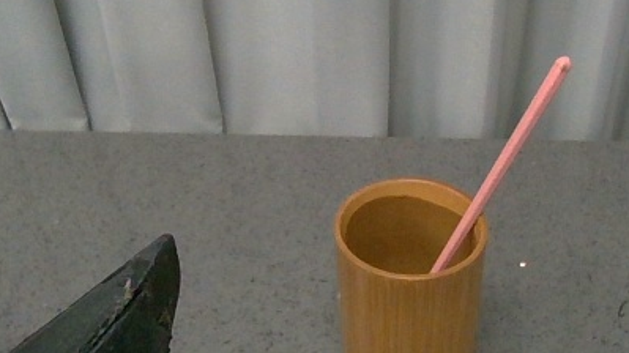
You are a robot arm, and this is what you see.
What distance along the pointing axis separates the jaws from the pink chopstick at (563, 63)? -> That'd be 0.19 m.
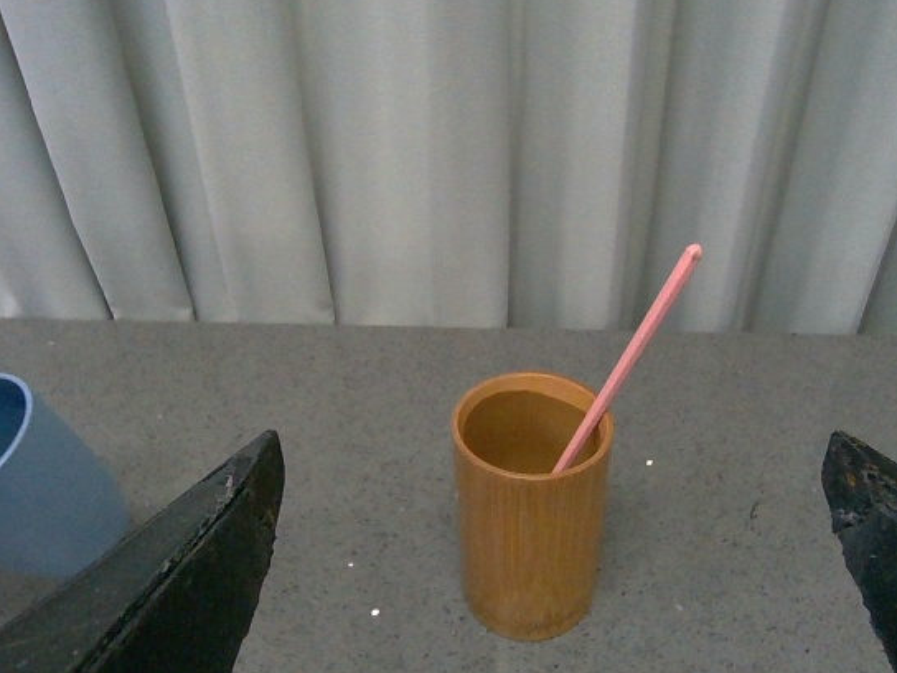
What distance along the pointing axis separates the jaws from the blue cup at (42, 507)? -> That'd be 0.16 m.
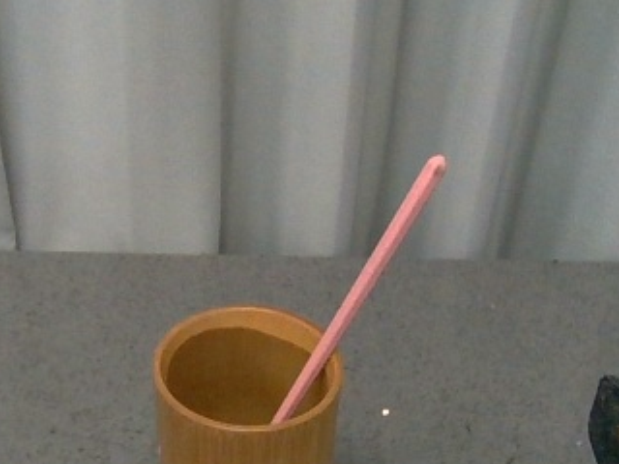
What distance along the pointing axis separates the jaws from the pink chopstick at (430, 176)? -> That'd be 0.18 m.
